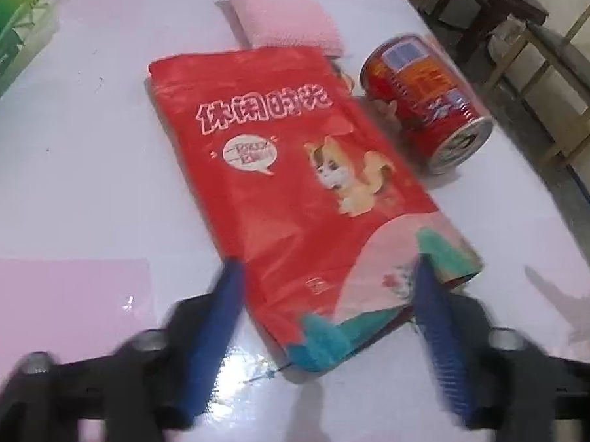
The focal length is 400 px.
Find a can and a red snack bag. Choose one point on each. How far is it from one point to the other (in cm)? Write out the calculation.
Can: pixel (407, 81), depth ~ 27.2 cm
Red snack bag: pixel (302, 190), depth ~ 21.5 cm
Offset in the image plane ~ 9.9 cm
Depth offset = 27.2 - 21.5 = 5.7 cm
Distance = sqrt(offset in the image plane**2 + depth offset**2) = sqrt(9.9**2 + 5.7**2) = 11.4 cm
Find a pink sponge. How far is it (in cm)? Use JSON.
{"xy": [276, 16], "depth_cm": 31.0}
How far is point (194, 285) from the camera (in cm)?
17.2
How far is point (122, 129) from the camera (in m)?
0.210
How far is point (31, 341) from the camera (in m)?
0.119
